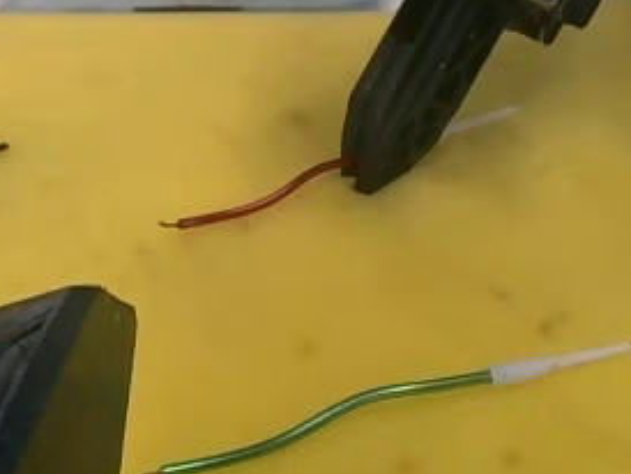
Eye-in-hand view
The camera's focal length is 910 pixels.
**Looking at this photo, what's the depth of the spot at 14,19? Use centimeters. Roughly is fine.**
45 cm

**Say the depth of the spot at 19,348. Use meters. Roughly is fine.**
0.08 m

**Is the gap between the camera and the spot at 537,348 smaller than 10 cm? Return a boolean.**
false

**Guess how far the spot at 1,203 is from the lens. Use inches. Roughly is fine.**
12 in

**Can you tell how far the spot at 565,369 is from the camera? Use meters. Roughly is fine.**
0.22 m

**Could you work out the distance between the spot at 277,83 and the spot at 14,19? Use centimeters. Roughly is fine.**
17 cm

